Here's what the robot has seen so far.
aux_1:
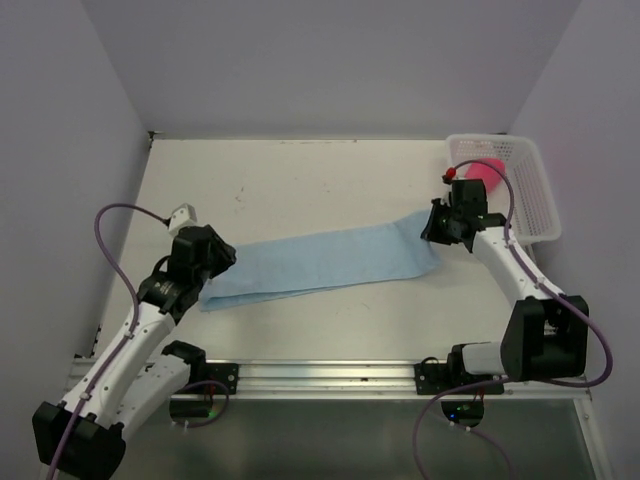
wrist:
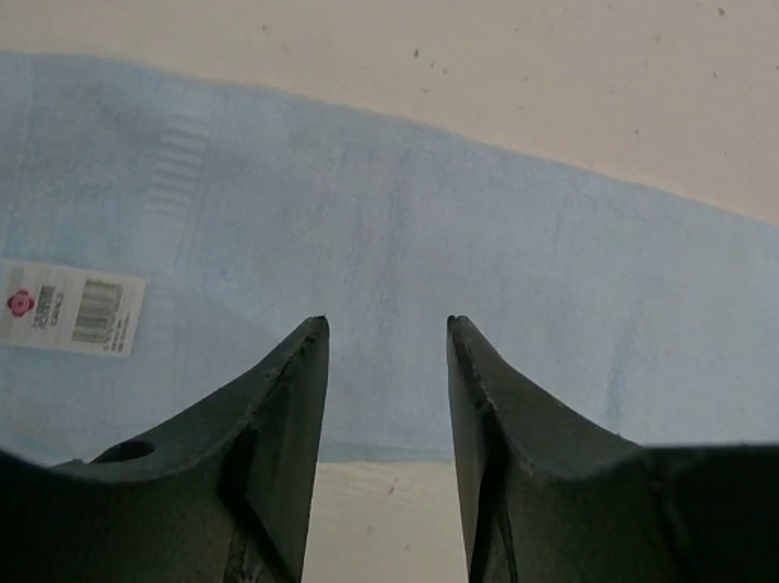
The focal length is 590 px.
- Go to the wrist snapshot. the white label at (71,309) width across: 3.3cm.
